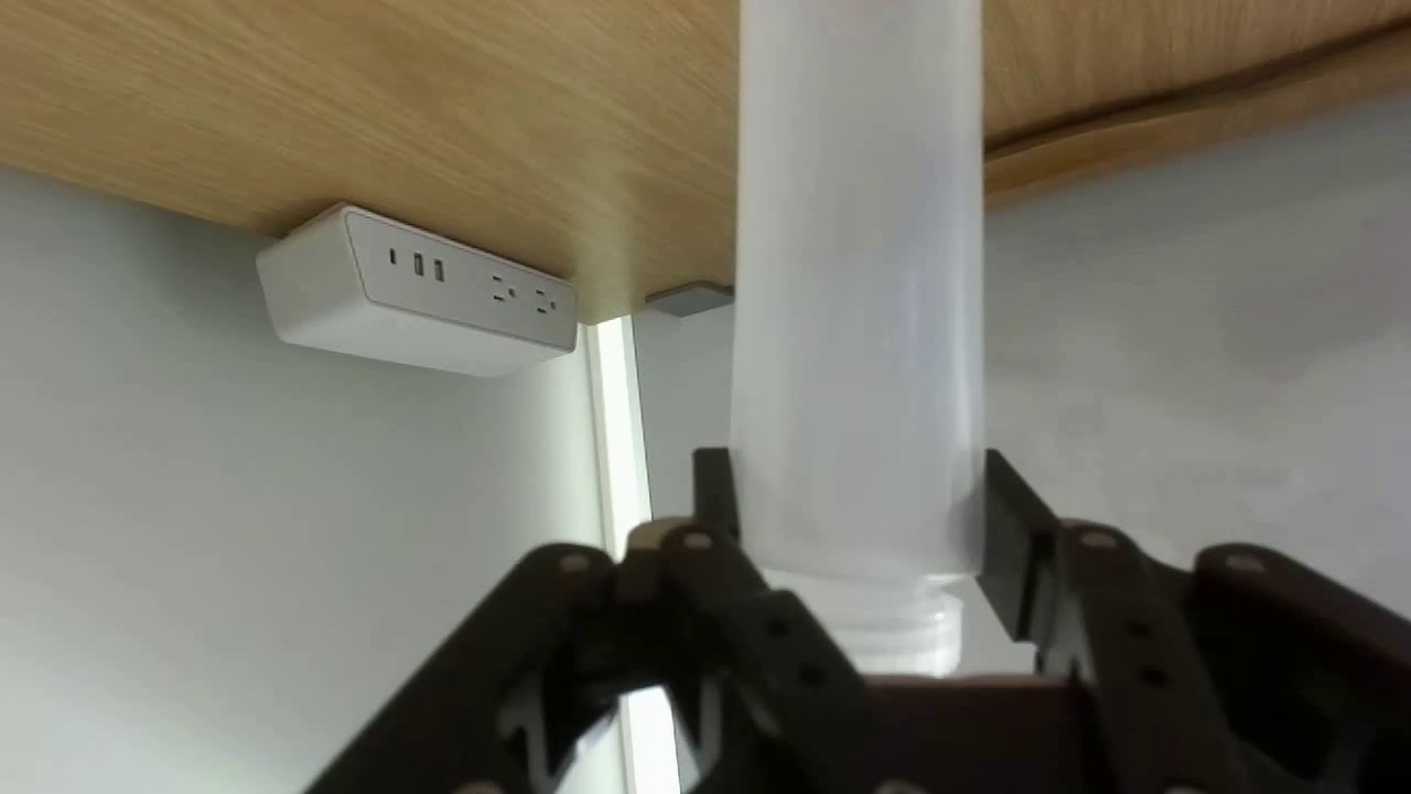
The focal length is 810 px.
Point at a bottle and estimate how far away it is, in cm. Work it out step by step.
Location: (860, 287)
Edges: (734, 338), (982, 338)
Size in the image = 982 - 734 = 248 px
True size ≈ 4.6 cm
Distance = focal length · true size / size in the image = 810 · 4.6 / 248 = 15.0 cm
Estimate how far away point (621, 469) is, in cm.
73.4
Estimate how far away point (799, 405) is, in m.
0.15
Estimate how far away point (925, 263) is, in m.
0.14
